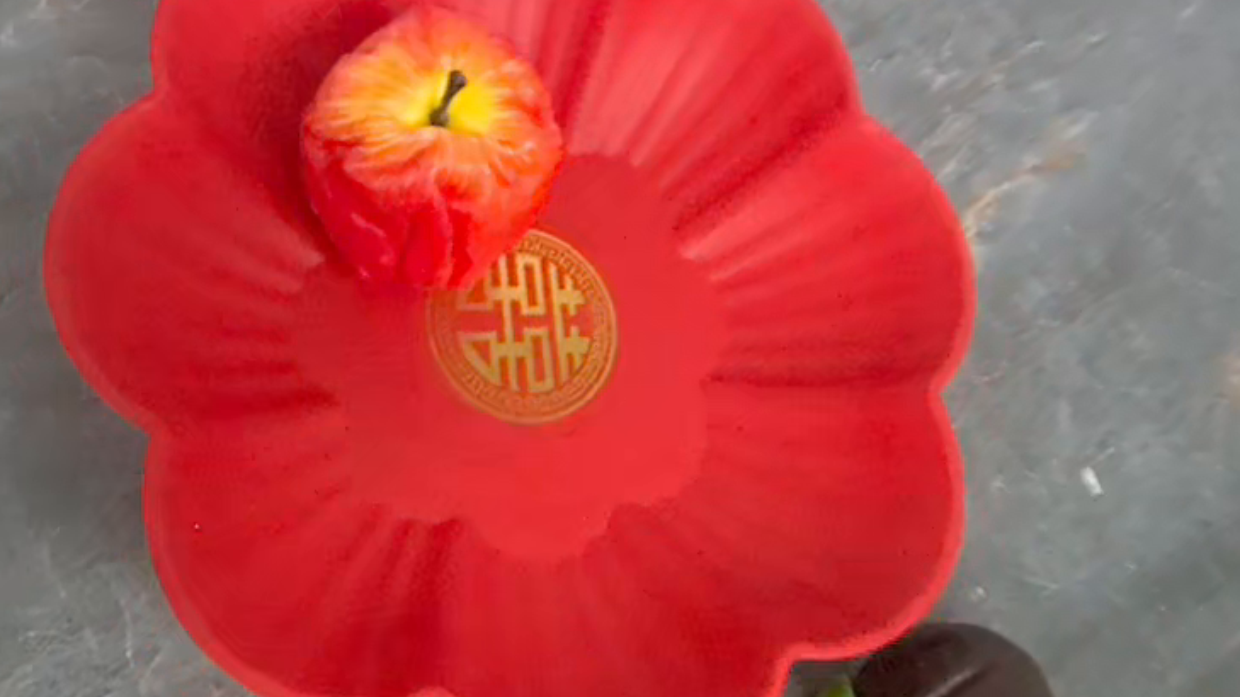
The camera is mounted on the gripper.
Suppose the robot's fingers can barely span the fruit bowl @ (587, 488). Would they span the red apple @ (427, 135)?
yes

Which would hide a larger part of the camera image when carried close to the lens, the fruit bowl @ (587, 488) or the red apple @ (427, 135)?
the fruit bowl

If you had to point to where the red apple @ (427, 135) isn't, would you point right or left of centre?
right

